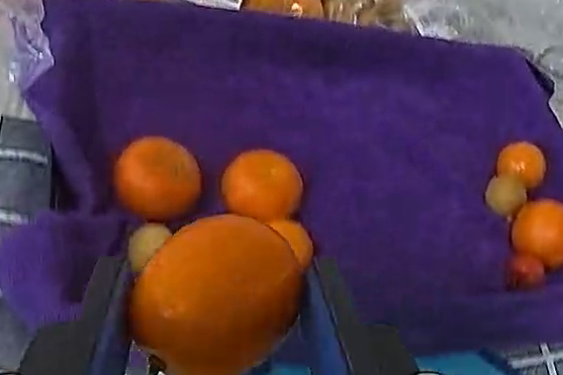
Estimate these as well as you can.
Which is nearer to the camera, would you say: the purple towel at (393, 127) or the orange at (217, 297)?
orange
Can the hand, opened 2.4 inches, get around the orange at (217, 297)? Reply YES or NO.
YES
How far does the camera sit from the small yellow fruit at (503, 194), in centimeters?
33.3
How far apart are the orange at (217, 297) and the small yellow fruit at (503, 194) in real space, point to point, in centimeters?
28.5
